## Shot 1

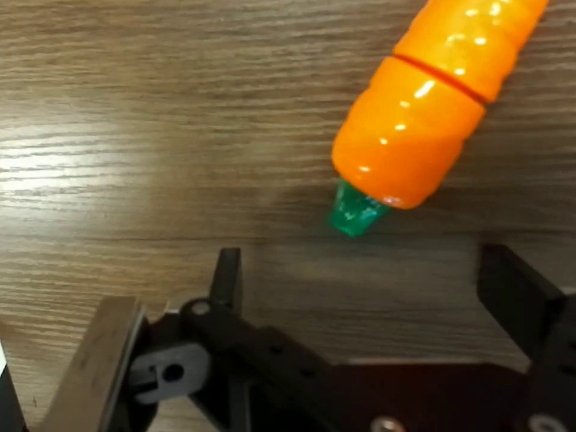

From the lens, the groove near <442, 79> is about twelve centimetres away.
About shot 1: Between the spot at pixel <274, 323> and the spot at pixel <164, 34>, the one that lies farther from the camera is the spot at pixel <274, 323>.
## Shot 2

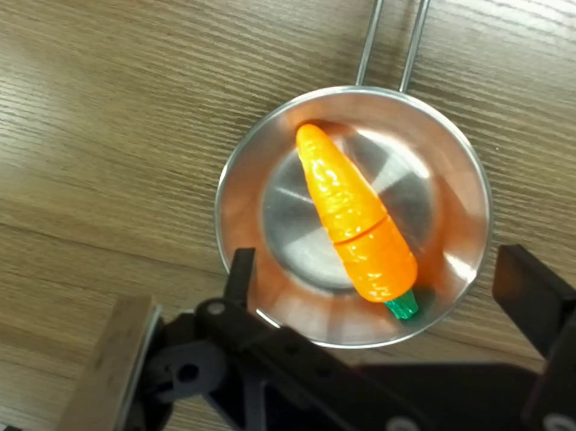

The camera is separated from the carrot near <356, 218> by twenty-one centimetres.
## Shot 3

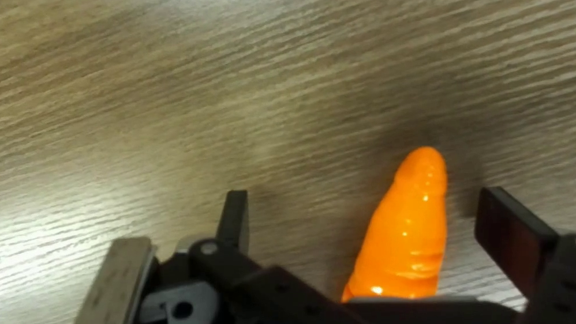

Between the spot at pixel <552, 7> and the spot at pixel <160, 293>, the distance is fifteen centimetres.
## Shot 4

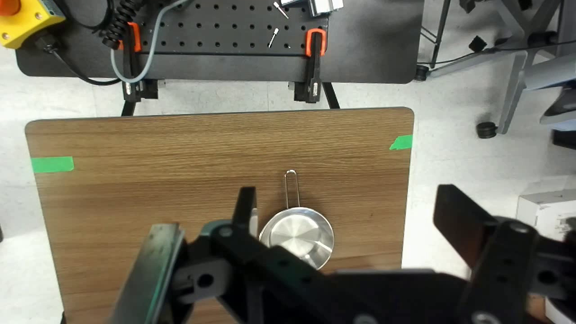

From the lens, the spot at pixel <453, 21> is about one hundred thirteen centimetres away.
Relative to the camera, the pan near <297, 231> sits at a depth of fifty-nine centimetres.
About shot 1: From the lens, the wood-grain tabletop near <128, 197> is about nineteen centimetres away.
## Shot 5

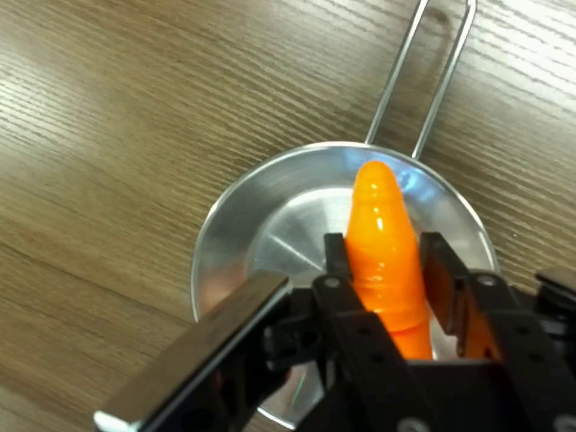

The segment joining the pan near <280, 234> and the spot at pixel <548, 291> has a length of thirteen centimetres.
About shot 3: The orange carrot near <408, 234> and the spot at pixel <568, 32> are nine centimetres apart.
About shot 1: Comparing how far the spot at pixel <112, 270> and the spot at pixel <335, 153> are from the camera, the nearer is the spot at pixel <335, 153>.
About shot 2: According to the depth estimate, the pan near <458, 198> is twenty-two centimetres from the camera.
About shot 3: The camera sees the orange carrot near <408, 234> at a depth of fifteen centimetres.
